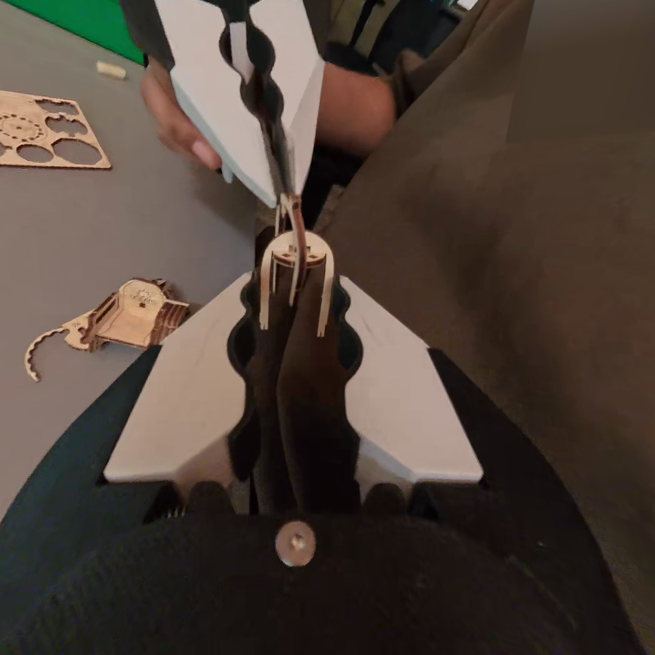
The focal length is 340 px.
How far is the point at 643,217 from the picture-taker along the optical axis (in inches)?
5.42

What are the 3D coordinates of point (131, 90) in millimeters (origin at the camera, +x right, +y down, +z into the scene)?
(-209, -253, 336)

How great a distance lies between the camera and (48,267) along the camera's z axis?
0.646ft

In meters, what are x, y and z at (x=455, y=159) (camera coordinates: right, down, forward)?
(0.078, -0.105, 0.213)

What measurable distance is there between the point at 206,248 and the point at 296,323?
0.356ft

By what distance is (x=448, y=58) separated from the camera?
0.960 ft

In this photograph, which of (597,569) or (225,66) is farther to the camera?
(225,66)

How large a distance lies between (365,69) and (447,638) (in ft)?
6.64

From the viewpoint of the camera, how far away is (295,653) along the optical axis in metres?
0.04

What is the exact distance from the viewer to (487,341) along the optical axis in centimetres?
16.7

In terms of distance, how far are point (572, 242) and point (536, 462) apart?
0.12 m

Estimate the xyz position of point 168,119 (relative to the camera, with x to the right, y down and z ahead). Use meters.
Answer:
(-0.077, -0.100, 0.154)

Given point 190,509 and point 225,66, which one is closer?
point 190,509

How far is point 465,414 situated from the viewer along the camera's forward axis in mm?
78

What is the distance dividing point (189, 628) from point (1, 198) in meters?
0.28

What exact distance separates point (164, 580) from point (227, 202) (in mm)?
320

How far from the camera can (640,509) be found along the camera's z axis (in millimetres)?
121

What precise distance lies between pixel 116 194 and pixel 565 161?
292 millimetres

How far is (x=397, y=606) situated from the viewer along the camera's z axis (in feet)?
0.15

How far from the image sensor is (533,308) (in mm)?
155
